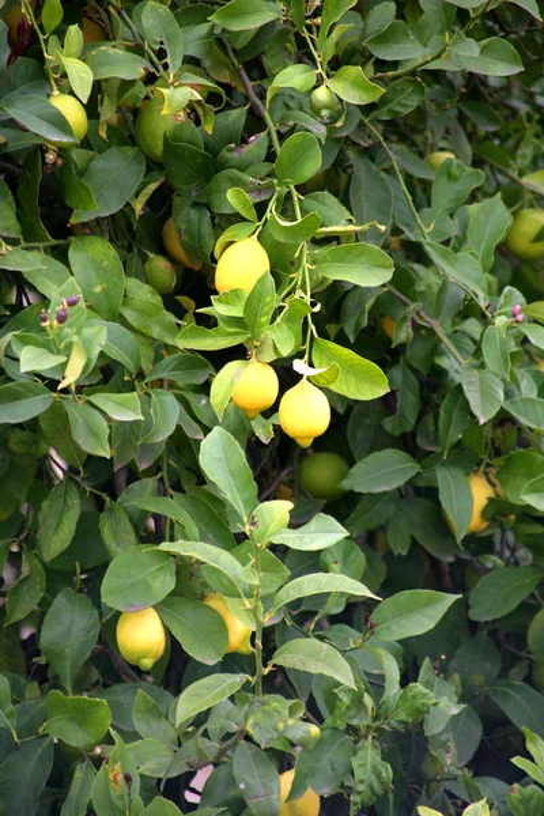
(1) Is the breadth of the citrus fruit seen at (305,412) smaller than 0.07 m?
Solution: Yes.
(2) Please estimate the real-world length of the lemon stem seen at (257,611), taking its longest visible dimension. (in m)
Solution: About 0.2 m.
